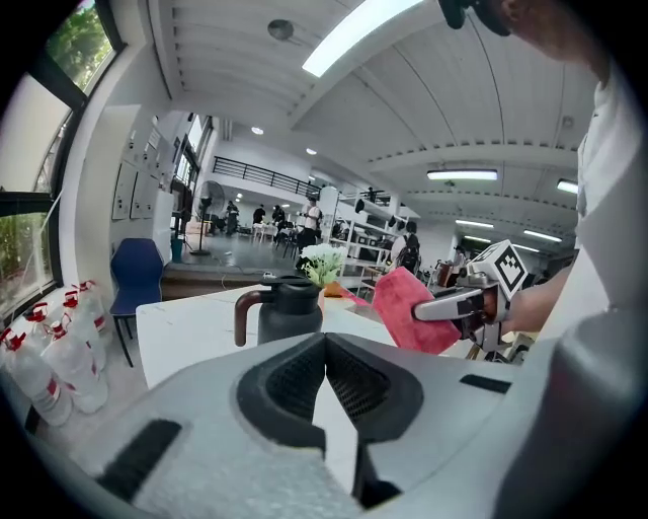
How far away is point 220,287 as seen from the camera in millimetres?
1890

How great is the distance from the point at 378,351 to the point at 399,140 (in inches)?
123.27

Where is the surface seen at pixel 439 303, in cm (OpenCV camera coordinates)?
(15.9, 6.3, 17.5)

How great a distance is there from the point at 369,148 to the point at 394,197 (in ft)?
6.249

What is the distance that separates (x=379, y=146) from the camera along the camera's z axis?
2.421 meters

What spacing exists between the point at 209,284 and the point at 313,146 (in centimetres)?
291.0

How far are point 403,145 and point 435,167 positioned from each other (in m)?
0.909

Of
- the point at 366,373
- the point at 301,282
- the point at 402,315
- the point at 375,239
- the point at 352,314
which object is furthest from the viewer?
the point at 375,239

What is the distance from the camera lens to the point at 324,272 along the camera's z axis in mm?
545

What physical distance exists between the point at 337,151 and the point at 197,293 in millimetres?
3439

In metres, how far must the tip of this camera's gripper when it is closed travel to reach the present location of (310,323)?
0.191

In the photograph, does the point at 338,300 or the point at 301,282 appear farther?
the point at 338,300

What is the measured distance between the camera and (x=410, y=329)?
0.617ft

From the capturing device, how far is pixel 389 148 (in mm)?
2391

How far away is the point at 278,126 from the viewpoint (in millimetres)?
2016

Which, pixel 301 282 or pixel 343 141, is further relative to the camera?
pixel 343 141

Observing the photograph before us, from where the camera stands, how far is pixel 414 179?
323.1 cm

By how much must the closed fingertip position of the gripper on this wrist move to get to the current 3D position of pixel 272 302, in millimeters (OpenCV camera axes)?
(-103, 30, 161)

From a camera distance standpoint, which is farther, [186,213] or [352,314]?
[186,213]

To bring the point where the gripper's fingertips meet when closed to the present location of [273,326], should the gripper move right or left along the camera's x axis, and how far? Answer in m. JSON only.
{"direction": "left", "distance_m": 0.100}

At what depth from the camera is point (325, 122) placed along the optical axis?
6.670ft

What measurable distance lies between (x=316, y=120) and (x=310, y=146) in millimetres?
520

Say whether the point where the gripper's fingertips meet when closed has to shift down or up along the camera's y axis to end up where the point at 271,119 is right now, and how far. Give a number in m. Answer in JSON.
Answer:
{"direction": "up", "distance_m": 2.300}

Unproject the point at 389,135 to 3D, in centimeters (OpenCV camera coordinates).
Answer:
(108.7, -203.9, 202.1)

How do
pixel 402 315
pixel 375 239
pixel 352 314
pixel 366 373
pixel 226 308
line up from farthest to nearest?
pixel 375 239
pixel 352 314
pixel 226 308
pixel 402 315
pixel 366 373

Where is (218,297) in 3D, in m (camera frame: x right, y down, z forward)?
(-0.428, 0.161, 0.537)

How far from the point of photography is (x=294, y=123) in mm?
1931
